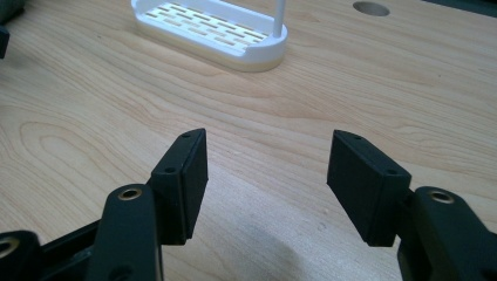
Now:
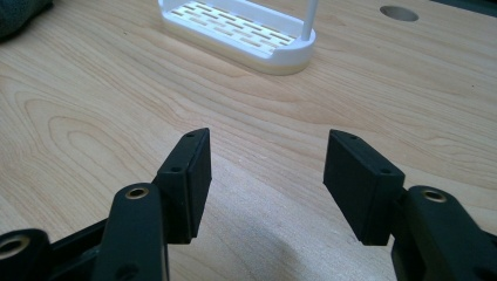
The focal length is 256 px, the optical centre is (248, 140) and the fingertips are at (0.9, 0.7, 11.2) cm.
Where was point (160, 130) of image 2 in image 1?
[134, 131]
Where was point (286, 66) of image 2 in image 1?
[260, 63]
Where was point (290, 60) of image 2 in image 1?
[263, 57]
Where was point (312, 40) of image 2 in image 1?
[284, 36]
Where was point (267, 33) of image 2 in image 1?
[241, 31]
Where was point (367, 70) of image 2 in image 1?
[339, 64]
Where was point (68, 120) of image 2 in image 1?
[40, 125]
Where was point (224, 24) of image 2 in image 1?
[198, 24]
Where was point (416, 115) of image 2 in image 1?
[386, 105]
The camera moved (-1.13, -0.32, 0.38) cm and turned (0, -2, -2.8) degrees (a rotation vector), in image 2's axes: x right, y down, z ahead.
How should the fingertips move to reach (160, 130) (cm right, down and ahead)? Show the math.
Same point in image 1: (134, 131)
Lens distortion: small
Without the rotation = (134, 131) rotated by (0, 2, 2.8) degrees = (145, 126)
Shift in x = 145 - 160 = -15 px
Pixels from centre = 145 - 248 = -103 px
Depth = (focal length * move right - pixels from centre * move ahead) / shift = (256 * (-1.13) - (-103) * 0.38) / (-15) = (-289.28 - (-39.14)) / (-15) = -250.14 / (-15) = 16.7 cm
Right of the camera = (x - centre x) * depth / focal length = (160 - 248) * 16.7 / 256 = -5.7 cm
Down from the camera = (y - centre y) * depth / focal length = (130 - 140) * 16.7 / 256 = -0.7 cm
Offset = (right, down, depth) - fingertips = (-5.7, -0.7, 16.7) - (0.9, 0.7, 11.2) = (-6.6, -1.4, 5.5) cm
If I closed now, would that point be between the fingertips? no
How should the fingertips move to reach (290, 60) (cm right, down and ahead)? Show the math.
Same point in image 1: (263, 57)
Lens distortion: small
Without the rotation = (263, 57) rotated by (0, 2, 2.8) degrees = (276, 58)
Shift in x = 276 - 290 = -14 px
Pixels from centre = 276 - 248 = 28 px
Depth = (focal length * move right - pixels from centre * move ahead) / shift = (256 * (-1.13) - 28 * 0.38) / (-14) = (-289.28 - 10.64) / (-14) = -299.92 / (-14) = 21.4 cm
Right of the camera = (x - centre x) * depth / focal length = (290 - 248) * 21.4 / 256 = 3.5 cm
Down from the camera = (y - centre y) * depth / focal length = (60 - 140) * 21.4 / 256 = -6.7 cm
Offset = (right, down, depth) - fingertips = (3.5, -6.7, 21.4) - (0.9, 0.7, 11.2) = (2.6, -7.4, 10.2) cm
If I closed now, would that point be between the fingertips? no
